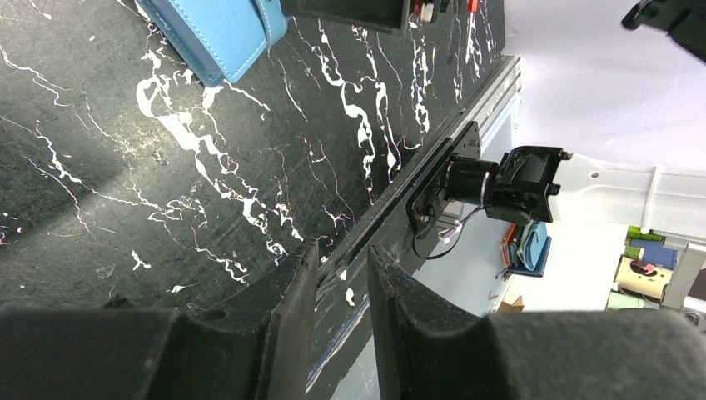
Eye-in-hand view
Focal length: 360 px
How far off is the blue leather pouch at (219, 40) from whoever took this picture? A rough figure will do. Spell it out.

twenty-one centimetres

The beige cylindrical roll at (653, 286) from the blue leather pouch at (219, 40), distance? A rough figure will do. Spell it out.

three hundred ten centimetres

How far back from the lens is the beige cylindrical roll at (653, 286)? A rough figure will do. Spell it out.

two hundred thirty-seven centimetres

